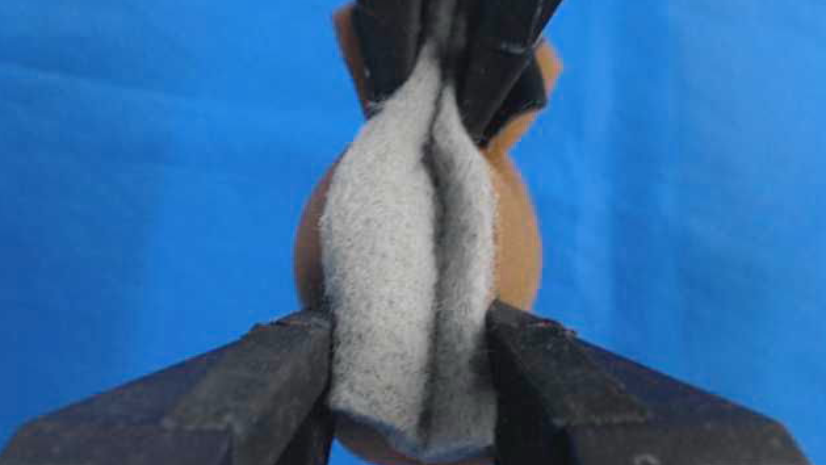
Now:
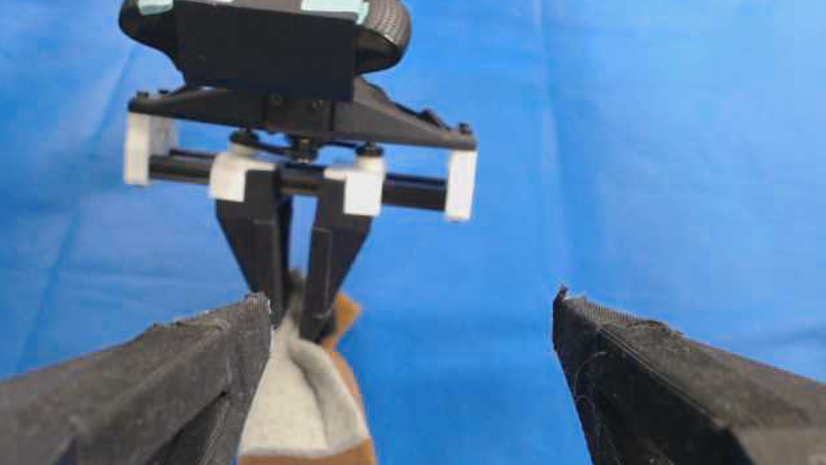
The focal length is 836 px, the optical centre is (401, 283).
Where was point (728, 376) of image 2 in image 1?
on the gripper
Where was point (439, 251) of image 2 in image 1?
hidden
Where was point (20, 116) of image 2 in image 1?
out of view
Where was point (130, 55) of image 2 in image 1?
out of view
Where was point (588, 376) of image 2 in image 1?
on the gripper
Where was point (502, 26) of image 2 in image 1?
out of view
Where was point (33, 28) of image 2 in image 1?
out of view
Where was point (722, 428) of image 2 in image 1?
on the gripper
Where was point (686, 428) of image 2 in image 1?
on the gripper
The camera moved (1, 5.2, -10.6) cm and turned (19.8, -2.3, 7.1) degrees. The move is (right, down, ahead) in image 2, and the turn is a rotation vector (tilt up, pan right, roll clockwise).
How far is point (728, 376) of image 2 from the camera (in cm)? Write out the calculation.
In image 1: it moves with the camera, so can't triangulate
Estimated depth ≈ 11.0 cm
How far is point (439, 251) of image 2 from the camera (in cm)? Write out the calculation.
In image 1: hidden, so can't triangulate
Estimated depth ≈ 43.6 cm
